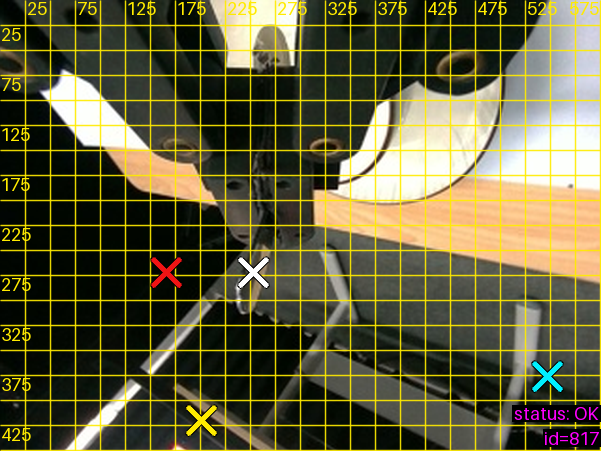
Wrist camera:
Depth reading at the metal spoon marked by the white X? 9.2 cm from the camera.
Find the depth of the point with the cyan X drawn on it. Maybe 142.8 cm.
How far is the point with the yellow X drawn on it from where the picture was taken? About 108.0 cm from the camera.
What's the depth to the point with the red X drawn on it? Roughly 146.7 cm from the viewpoint.
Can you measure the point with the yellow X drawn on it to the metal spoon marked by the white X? Approximately 113.5 cm.
